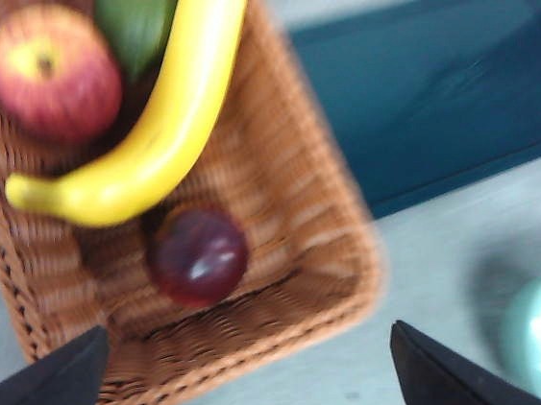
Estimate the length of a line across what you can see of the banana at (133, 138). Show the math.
True size ≈ 16.1 cm
Edge pixels: (58, 217), (243, 25)
Apparent size = √((243 - 58)² + (217 - 25)²) = 267 px
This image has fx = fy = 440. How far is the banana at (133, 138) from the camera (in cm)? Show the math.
Distance = focal length · true size / apparent size = 440 · 16.1 / 267 = 26.5 cm
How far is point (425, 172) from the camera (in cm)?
32.9
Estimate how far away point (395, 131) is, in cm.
33.2
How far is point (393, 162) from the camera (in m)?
0.327
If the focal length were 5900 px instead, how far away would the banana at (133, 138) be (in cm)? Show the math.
Distance = focal length · true size / apparent size = 5900 · 16.1 / 267 = 355.8 cm
